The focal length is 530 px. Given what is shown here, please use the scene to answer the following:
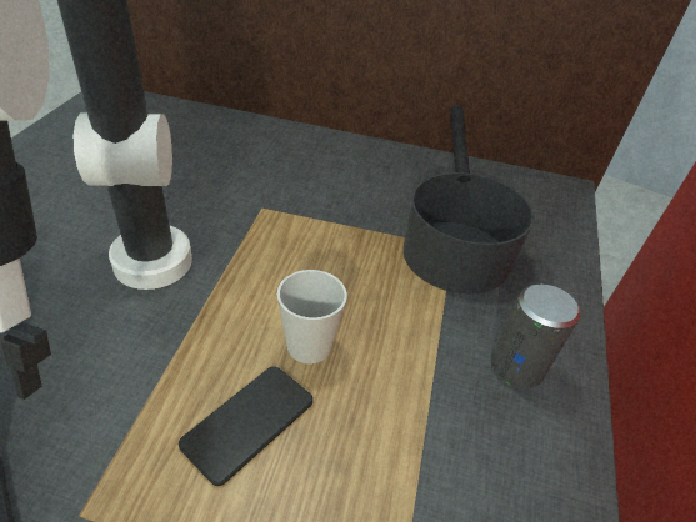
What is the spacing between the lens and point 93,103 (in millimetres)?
565

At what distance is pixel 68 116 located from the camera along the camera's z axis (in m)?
1.06

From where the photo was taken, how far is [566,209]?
952 mm

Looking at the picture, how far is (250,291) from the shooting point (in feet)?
2.41

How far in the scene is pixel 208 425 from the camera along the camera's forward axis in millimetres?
565

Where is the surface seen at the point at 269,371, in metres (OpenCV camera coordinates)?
(-0.097, 0.135, 0.626)

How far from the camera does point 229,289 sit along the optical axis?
0.73 metres

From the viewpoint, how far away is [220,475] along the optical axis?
52.4 centimetres

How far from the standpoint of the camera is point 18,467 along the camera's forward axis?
0.52 metres

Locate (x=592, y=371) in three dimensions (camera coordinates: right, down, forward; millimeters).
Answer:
(309, 142, 686)

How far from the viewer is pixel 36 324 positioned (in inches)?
25.97
